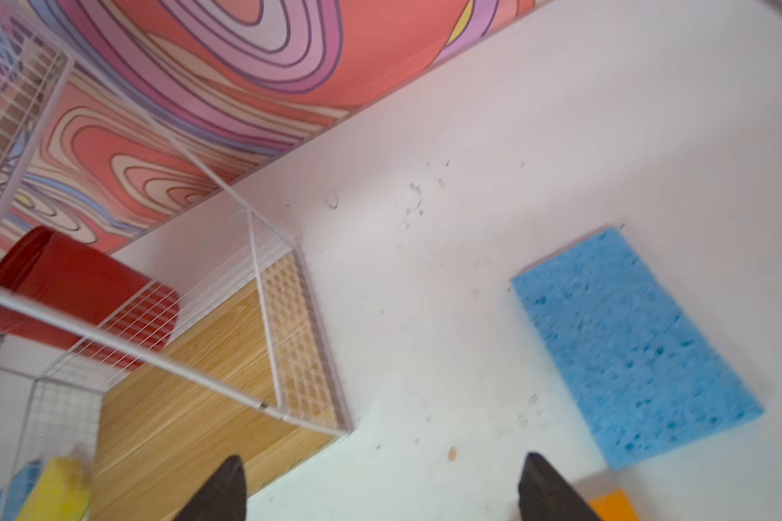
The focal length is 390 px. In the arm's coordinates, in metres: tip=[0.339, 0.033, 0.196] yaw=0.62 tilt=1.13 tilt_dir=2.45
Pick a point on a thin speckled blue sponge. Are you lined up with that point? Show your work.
Thin speckled blue sponge: pixel (657, 390)
Going straight down, the gripper lands at: (526, 510)
Error right in the picture: about 0.084 m
Error up in the picture: about 0.048 m
Picture right, in the arm's axes = (cos(yaw), sin(yaw)) = (cos(0.62), sin(0.62)) = (0.814, 0.581)
Picture up, in the arm's axes = (-sin(yaw), cos(yaw)) = (-0.581, 0.814)
Move = error right * picture right + error up * picture up = 0.084 * (0.814, 0.581) + 0.048 * (-0.581, 0.814) = (0.040, 0.088) m
New position = tip + move = (0.339, 0.033) + (0.040, 0.088) = (0.379, 0.121) m
Length of the move = sqrt(0.040^2 + 0.088^2) = 0.097 m
Lined up (within 0.02 m)? 0.097 >= 0.02, so no
